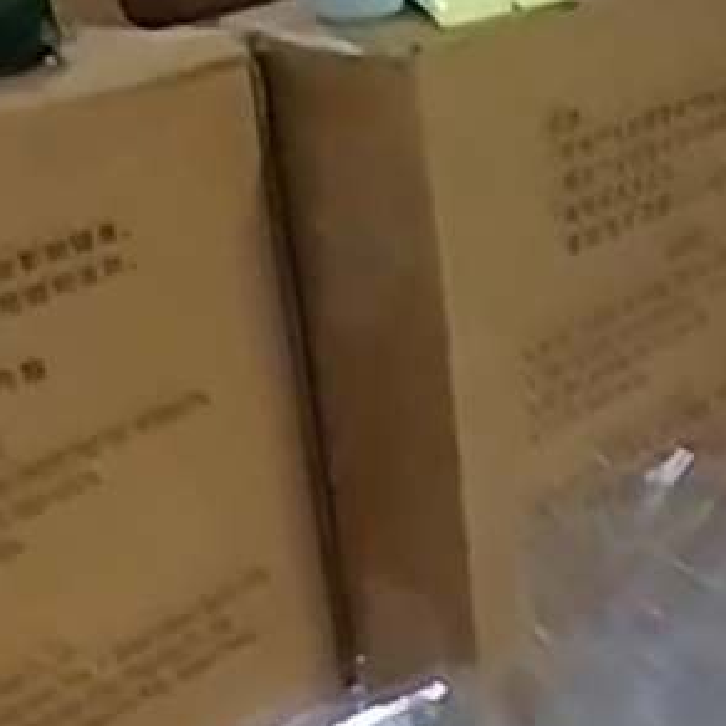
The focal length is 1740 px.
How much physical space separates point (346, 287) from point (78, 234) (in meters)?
0.106

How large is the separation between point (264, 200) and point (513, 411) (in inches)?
4.54

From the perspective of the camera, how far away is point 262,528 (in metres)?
0.643

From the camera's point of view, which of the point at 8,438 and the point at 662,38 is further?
the point at 662,38

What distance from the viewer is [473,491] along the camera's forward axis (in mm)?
620

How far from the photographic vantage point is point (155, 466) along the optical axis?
0.598 meters

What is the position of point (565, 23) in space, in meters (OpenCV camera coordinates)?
(0.072, -0.121, 0.620)

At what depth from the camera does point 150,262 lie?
1.939 feet

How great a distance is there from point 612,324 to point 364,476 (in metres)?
0.113

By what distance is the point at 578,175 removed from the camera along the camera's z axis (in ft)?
2.086

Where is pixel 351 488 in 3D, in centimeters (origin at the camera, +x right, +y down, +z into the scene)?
(-0.4, 4.7, 65.3)

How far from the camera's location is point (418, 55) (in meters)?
0.572

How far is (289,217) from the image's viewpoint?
632 mm

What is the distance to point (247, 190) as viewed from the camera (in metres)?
0.609

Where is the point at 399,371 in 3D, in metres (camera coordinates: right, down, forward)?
(0.013, 0.003, 0.622)

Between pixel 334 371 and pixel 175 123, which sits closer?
pixel 175 123

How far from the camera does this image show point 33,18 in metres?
0.584

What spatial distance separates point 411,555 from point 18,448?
6.15 inches

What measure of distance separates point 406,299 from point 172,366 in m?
0.083

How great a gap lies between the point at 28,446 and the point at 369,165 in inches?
5.83
